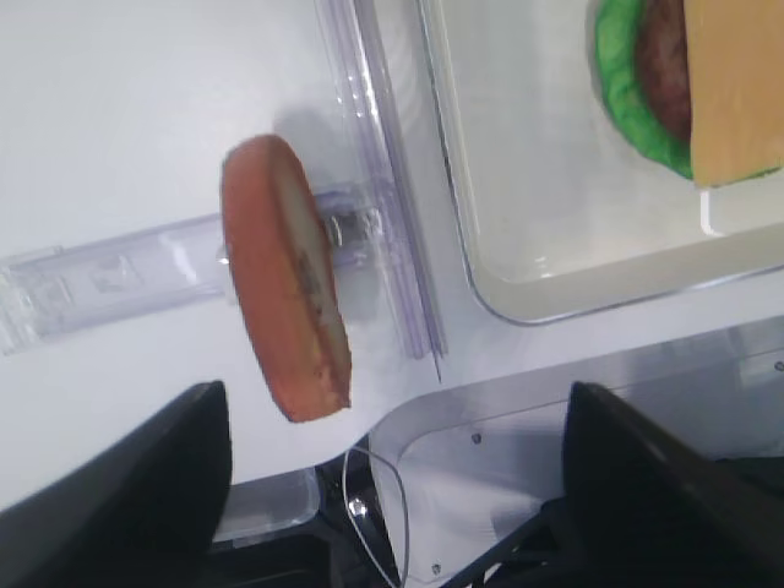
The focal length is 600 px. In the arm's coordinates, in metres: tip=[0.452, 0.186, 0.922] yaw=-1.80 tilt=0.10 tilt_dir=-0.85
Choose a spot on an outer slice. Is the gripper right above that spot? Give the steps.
Outer slice: pixel (276, 235)
Where the gripper would land: (372, 237)
Offset right in the image ≈ -0.029 m
Offset up in the image ≈ 0.023 m
Image right, in the arm's axes = (cos(yaw), sin(yaw)) = (cos(-1.80), sin(-1.80)) = (-0.227, -0.974)
Image up, in the arm's axes = (-sin(yaw), cos(yaw)) = (0.974, -0.227)
Move = offset right · image right + offset up · image up = -0.029 · (-0.227, -0.974) + 0.023 · (0.974, -0.227) = (0.029, 0.023) m
Goal = tip + move = (0.452, 0.186) + (0.029, 0.023) = (0.481, 0.209) m
Distance to move = √(0.029² + 0.023²) = 0.037 m
Lined up (within 0.02 m)? 0.037 ≥ 0.02, so no
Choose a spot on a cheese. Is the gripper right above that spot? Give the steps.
Cheese: pixel (736, 37)
Where the gripper would land: (372, 237)
Offset right in the image ≈ 0.114 m
Offset up in the image ≈ 0.076 m
Image right, in the arm's axes = (cos(yaw), sin(yaw)) = (cos(-1.80), sin(-1.80)) = (-0.227, -0.974)
Image up, in the arm's axes = (-sin(yaw), cos(yaw)) = (0.974, -0.227)
Move = offset right · image right + offset up · image up = 0.114 · (-0.227, -0.974) + 0.076 · (0.974, -0.227) = (0.048, -0.128) m
Goal = tip + move = (0.452, 0.186) + (0.048, -0.128) = (0.500, 0.058) m
Distance to move = √(0.048² + (-0.128)²) = 0.137 m
Lined up (within 0.02 m)? 0.137 ≥ 0.02, so no
